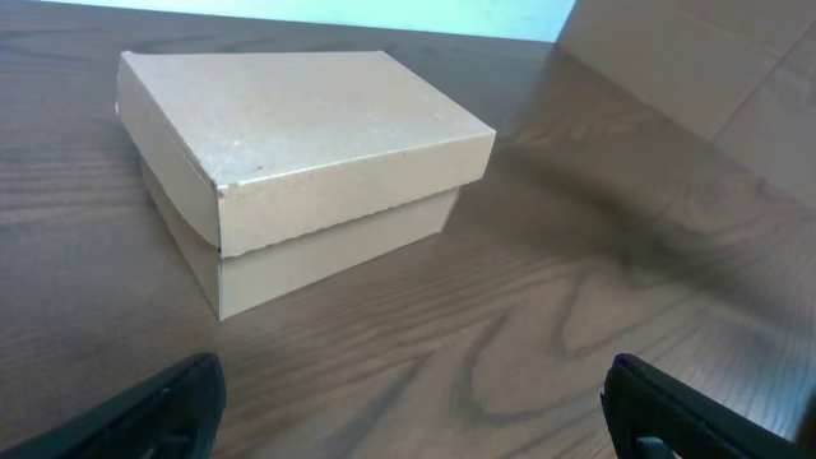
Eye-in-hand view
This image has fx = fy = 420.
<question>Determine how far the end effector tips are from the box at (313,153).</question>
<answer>Distance is 0.146 m.</answer>
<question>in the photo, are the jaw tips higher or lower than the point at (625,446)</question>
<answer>In the photo, the jaw tips appear higher than the point at (625,446).</answer>
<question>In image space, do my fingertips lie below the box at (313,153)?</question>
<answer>Yes.</answer>
